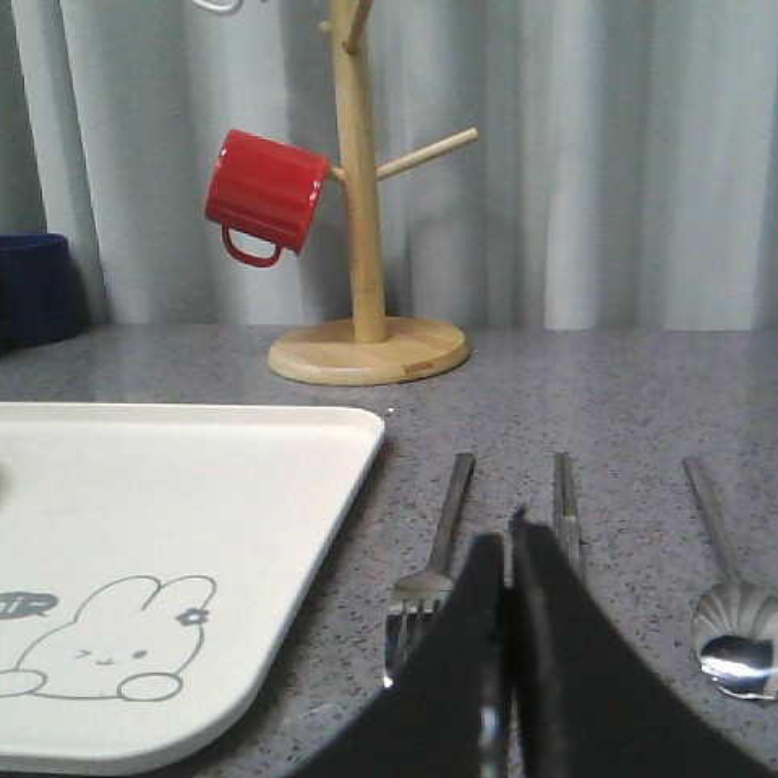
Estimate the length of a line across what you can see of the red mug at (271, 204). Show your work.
Physical size ≈ 6.6 cm
Endpoints: (212, 185), (312, 218)
Size in the image = √((312 - 212)² + (218 - 185)²) = 105 px
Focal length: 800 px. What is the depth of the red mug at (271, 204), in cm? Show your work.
Distance from the camera = focal length × physical size / size in the image = 800 × 6.6 / 105 = 50.3 cm
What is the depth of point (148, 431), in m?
0.46
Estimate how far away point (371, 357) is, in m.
0.57
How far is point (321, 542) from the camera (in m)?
0.32
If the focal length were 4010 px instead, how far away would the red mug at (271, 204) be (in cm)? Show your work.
Distance from the camera = focal length × physical size / size in the image = 4010 × 6.6 / 105 = 252.1 cm
